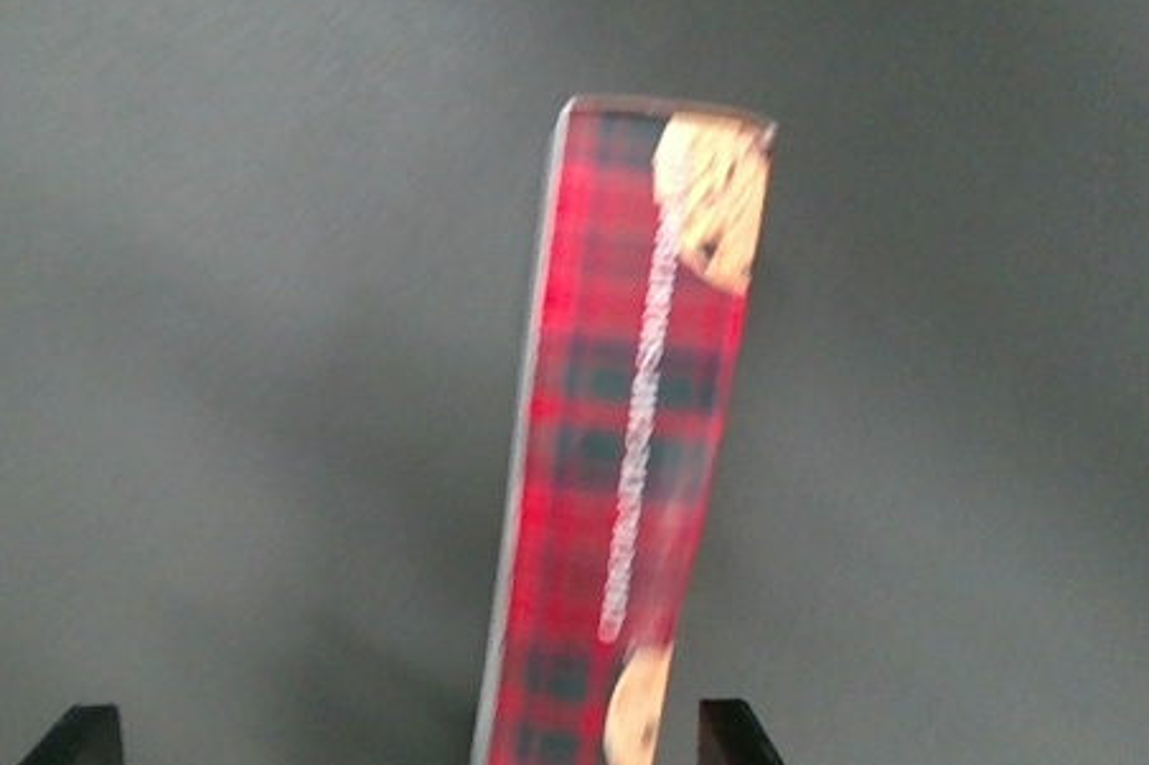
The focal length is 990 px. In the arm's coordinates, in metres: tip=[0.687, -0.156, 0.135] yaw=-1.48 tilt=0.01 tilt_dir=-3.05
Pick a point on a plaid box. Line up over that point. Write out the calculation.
Plaid box: at (634, 501)
Going straight down, the gripper lands at: (429, 503)
Error right in the picture ≈ 0.045 m
Error up in the picture ≈ 0.021 m
Picture right, in the arm's axes = (cos(yaw), sin(yaw)) = (cos(-1.48), sin(-1.48)) = (0.091, -0.996)
Picture up, in the arm's axes = (-sin(yaw), cos(yaw)) = (0.996, 0.091)
Move = error right · picture right + error up · picture up = 0.045 · (0.091, -0.996) + 0.021 · (0.996, 0.091) = (0.025, -0.043) m
New position = tip + move = (0.687, -0.156) + (0.025, -0.043) = (0.712, -0.199) m
Length of the move = √(0.025² + (-0.043)²) = 0.050 m
Lined up already (within 0.02 m)? 0.050 ≥ 0.02, so no
